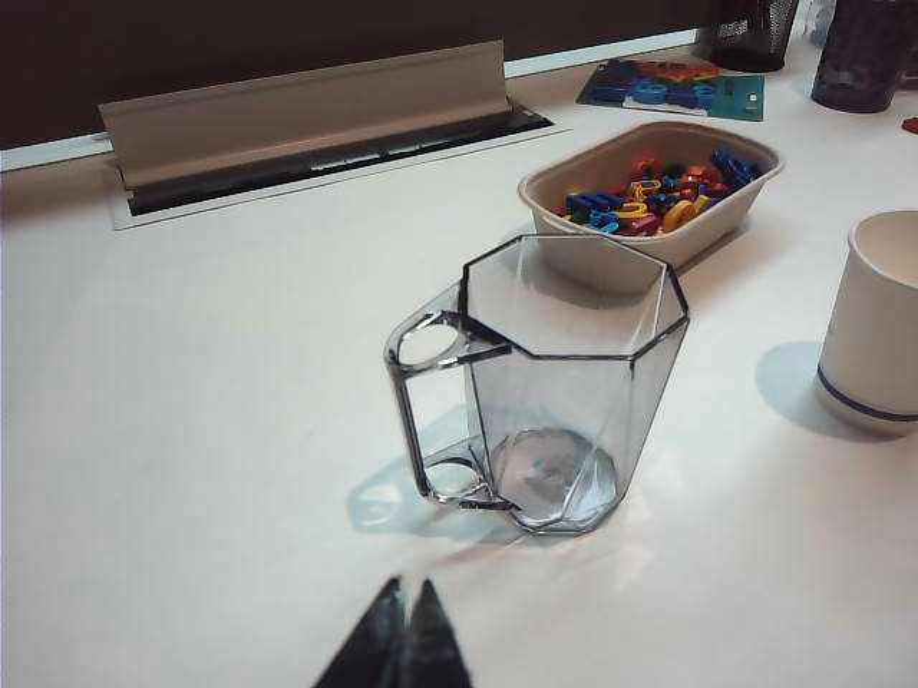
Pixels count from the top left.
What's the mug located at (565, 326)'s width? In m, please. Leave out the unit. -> 0.096
